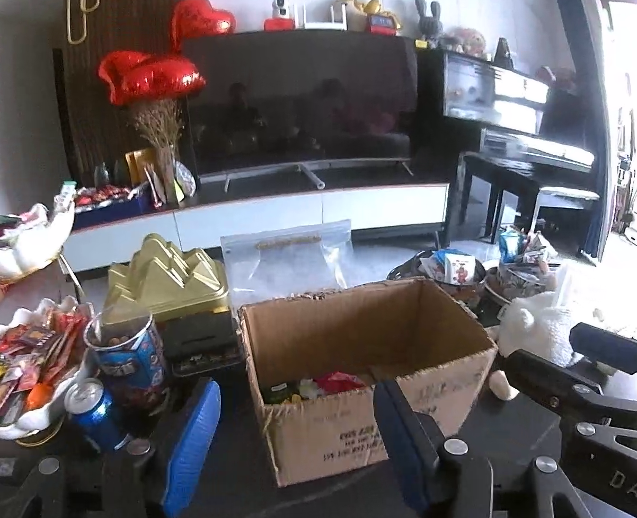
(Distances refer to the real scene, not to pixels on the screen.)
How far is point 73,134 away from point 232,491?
183.2 centimetres

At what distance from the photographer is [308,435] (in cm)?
24.9

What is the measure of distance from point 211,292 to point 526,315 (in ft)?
1.552

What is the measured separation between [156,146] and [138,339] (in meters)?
1.333

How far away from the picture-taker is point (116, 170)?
4.545 feet

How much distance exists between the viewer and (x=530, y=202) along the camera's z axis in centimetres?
149.4

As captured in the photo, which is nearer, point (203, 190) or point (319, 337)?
point (319, 337)

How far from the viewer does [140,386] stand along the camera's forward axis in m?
0.335

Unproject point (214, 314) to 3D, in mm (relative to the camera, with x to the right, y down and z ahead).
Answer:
(-149, 78, 447)

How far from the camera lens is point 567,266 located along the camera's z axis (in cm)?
42.1

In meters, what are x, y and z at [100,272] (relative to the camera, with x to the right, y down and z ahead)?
(-1.015, 0.033, 1.284)

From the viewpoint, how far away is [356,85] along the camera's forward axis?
4.889 feet

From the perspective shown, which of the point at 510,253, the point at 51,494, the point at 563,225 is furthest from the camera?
the point at 563,225

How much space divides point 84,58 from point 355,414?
189.9 centimetres

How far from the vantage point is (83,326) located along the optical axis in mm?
349

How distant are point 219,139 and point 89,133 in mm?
731

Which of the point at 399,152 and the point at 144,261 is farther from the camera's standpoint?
the point at 399,152

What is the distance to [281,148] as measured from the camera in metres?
1.574

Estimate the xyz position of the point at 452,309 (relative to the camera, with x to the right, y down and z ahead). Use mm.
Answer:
(156, 55, 353)

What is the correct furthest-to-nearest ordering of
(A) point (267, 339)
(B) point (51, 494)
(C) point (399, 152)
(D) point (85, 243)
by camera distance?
(C) point (399, 152) > (D) point (85, 243) > (A) point (267, 339) > (B) point (51, 494)

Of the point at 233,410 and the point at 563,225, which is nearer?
the point at 233,410

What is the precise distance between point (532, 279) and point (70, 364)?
2.531 feet

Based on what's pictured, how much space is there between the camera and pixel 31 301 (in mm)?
1351
